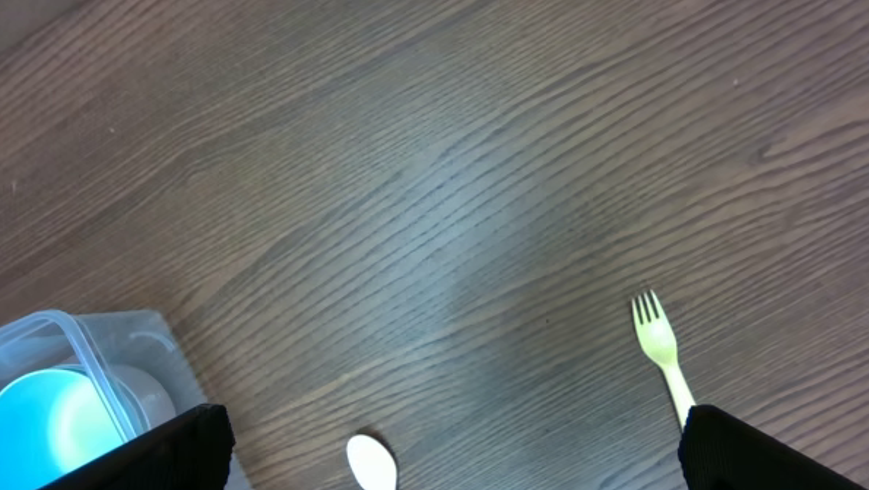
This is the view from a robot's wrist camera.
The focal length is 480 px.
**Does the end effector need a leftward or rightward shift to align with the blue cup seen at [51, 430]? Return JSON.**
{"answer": "left"}

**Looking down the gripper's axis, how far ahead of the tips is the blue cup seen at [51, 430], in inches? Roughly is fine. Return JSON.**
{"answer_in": 8}

